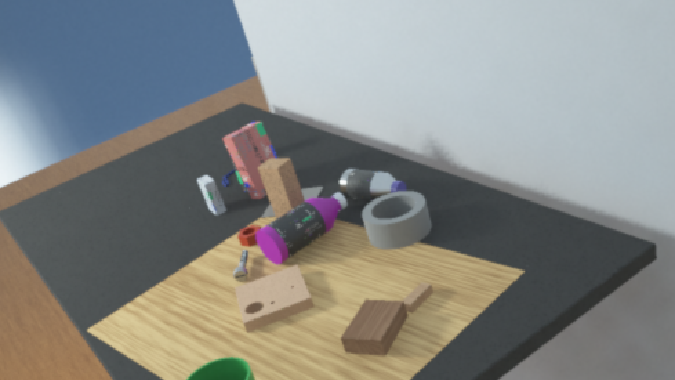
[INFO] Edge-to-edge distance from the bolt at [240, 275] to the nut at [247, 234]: 3.9 cm
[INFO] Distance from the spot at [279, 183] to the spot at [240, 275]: 17.9 cm
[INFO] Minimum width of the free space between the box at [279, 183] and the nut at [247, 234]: 3.2 cm
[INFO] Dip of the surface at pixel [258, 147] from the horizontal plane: 79 degrees
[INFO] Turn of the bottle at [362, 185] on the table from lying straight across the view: 41 degrees
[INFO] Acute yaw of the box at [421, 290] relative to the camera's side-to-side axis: 48 degrees
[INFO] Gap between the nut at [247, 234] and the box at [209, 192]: 14.7 cm
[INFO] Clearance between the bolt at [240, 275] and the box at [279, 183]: 9.4 cm
